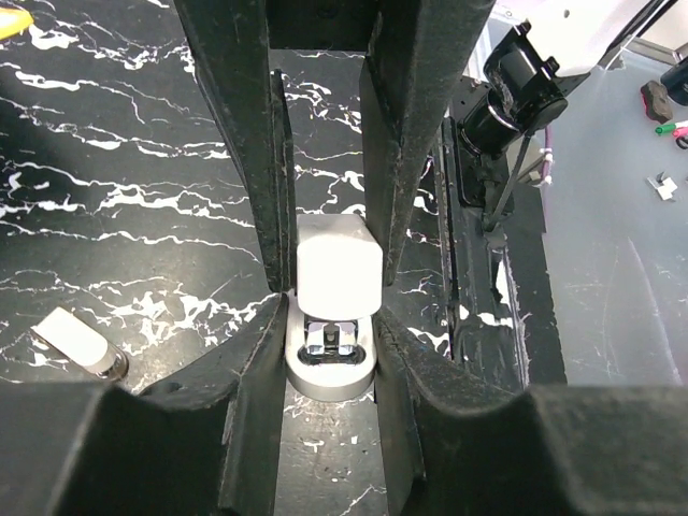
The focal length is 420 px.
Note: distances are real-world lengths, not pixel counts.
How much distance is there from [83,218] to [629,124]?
29.29 inches

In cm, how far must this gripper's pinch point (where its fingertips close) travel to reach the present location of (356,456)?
24.1

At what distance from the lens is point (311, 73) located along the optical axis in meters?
0.488

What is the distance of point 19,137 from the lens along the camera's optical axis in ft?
1.186

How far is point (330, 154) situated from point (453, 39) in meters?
0.375

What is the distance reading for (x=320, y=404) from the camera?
0.351 meters

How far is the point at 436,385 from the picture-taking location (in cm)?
7.7

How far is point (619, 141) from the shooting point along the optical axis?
0.616 m

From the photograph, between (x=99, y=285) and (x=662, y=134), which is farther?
(x=662, y=134)

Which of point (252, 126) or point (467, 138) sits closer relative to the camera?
point (252, 126)

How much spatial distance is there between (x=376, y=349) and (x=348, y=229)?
36 mm

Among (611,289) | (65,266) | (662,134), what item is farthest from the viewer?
(662,134)

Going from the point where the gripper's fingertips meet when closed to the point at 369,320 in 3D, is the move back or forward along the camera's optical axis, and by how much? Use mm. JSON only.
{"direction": "back", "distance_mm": 23}

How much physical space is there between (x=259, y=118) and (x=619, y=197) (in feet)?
2.066

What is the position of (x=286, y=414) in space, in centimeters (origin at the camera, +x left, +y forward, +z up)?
(4.0, 34.0, -12.4)

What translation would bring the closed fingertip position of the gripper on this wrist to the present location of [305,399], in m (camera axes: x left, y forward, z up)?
(0.023, 0.200, -0.096)

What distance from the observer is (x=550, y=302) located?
0.462m

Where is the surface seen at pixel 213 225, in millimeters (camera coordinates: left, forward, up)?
(111, 383, 32)

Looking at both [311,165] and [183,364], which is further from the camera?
[311,165]

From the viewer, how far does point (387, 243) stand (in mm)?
113

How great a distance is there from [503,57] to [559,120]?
23.7cm

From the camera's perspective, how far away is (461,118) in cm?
51.7

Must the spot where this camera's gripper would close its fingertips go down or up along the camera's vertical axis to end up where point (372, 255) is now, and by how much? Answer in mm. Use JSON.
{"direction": "up", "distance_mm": 20}

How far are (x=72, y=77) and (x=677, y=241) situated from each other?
0.755m

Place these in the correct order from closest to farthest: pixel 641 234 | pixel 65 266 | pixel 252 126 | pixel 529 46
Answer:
pixel 252 126 → pixel 65 266 → pixel 529 46 → pixel 641 234

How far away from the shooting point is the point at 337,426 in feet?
1.142

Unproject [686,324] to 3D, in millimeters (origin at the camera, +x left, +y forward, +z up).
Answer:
(-435, 517, -79)
